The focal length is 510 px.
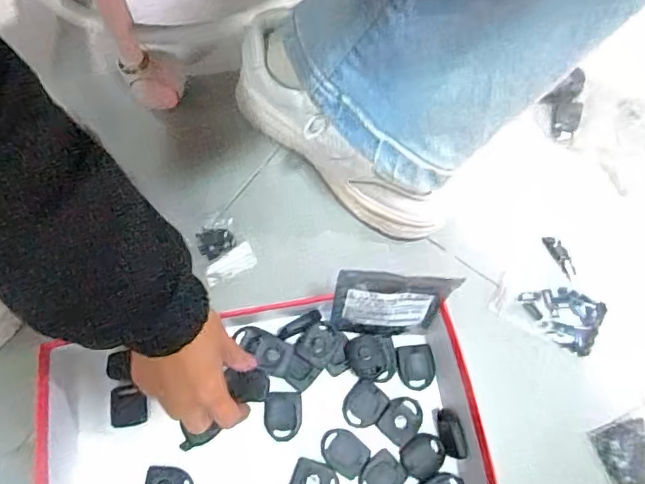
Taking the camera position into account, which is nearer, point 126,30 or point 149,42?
point 126,30

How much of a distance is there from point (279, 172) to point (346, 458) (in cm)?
27.2

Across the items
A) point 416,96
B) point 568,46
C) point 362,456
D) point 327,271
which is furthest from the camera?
point 327,271

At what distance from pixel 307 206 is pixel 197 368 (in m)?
0.20

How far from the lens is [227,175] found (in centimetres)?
50.1

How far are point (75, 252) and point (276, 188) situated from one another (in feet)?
0.81

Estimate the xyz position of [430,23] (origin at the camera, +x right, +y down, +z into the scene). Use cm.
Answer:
(6.7, -13.6, 31.6)

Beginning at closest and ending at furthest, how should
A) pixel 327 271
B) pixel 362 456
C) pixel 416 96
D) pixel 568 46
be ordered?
pixel 568 46, pixel 416 96, pixel 362 456, pixel 327 271

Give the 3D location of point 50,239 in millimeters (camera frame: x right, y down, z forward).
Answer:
(-148, -1, 277)

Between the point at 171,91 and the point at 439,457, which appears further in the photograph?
the point at 171,91

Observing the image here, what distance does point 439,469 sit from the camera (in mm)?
422

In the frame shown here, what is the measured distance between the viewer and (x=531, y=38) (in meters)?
0.30

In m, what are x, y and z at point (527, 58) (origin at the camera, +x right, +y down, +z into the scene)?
(0.125, -0.112, 0.310)

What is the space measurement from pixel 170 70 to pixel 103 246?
26.9 cm

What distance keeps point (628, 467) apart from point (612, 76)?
1.333 ft

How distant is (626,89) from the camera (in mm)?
563

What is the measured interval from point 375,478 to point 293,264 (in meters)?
0.20

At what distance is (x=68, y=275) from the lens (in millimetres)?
284

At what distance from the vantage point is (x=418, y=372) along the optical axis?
17.46 inches

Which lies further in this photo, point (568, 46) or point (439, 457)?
point (439, 457)

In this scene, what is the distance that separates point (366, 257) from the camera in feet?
1.59

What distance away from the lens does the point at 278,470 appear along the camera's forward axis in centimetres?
44.5

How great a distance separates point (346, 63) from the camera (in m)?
0.37
